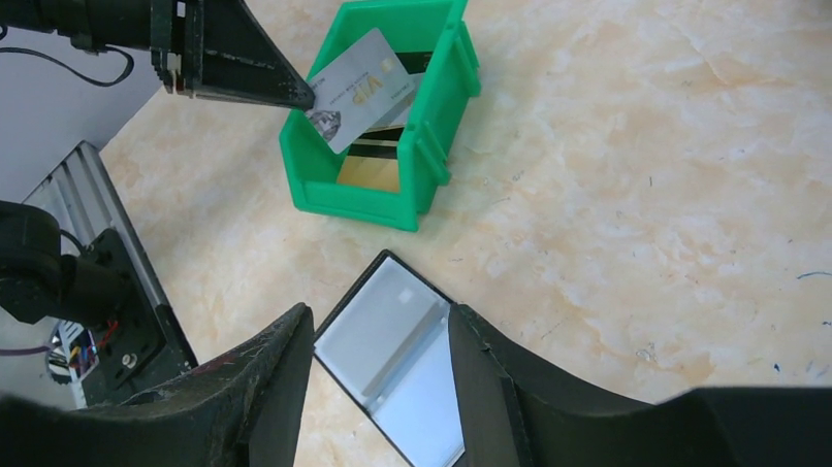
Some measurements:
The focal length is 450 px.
Q1. Assess: does a 9.4 centimeters forward motion of the gripper take the fingertips past the grey credit card near x=362, y=87?
(A) No
(B) Yes
A1. A

Q2. Along the horizontal axis, is the end effector left of the grey credit card near x=362, y=87?
(A) No
(B) Yes
A2. A

Q3. Hey, is the green bin near x=422, y=26 off to the left of your fingertips?
(A) No
(B) Yes
A3. A

